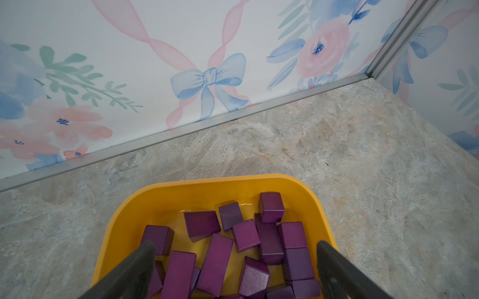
Quick one: is the small purple brick at (245, 233) under 1.7 cm wide? Answer yes or no.
No

Camera distance of the small purple brick at (245, 233) in centimetres? Answer in a sentence.
The depth at the small purple brick at (245, 233) is 21.4 cm.

how far away is the yellow bin at (157, 204) from the small purple brick at (245, 233)
(in centimetres) Answer in a sentence.
Going straight from the small purple brick at (245, 233) to the yellow bin at (157, 204) covers 12.0 cm.

Please report the distance between the lens and the yellow bin. (in centimetres) Answer in a sentence.
The yellow bin is at a depth of 22.1 cm.

